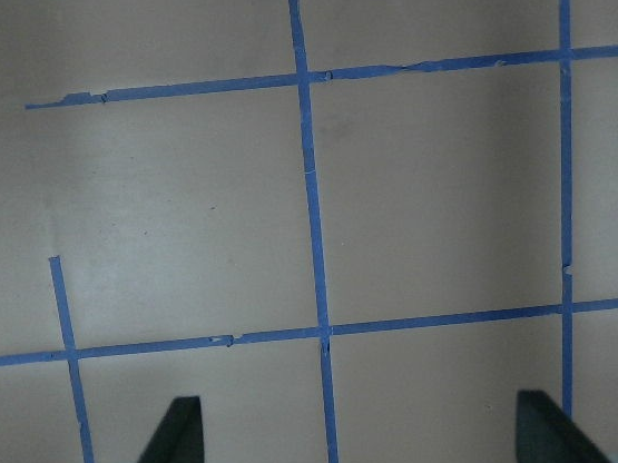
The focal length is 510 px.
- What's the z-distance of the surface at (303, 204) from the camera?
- The depth is 0.481 meters.
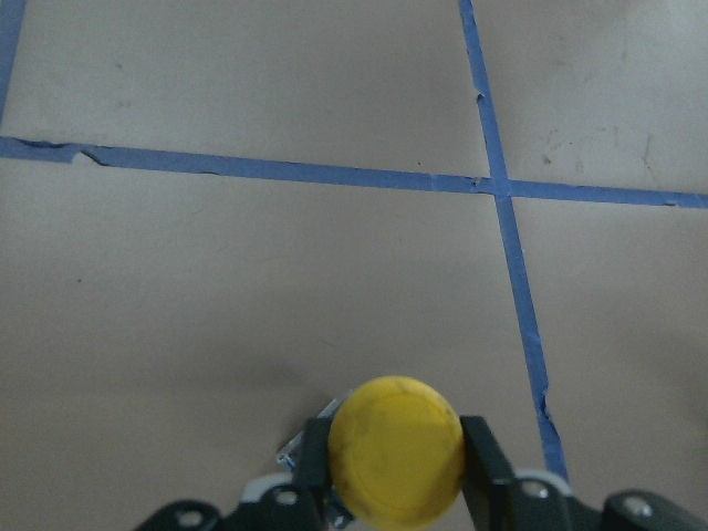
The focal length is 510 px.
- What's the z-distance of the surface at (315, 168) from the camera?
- The depth is 0.247 meters.
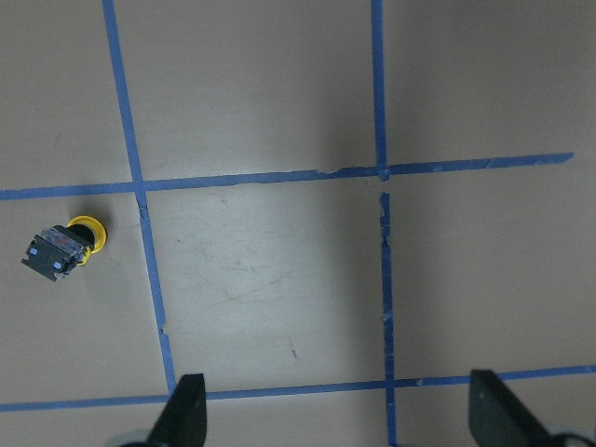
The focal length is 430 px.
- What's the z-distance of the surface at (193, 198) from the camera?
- The depth is 0.417 meters.
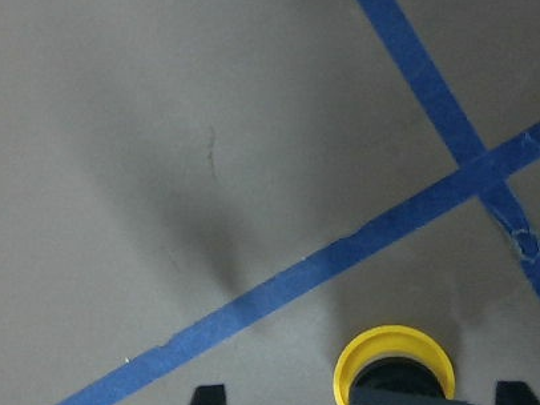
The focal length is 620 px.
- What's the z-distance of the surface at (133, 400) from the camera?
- The depth is 0.217 meters.
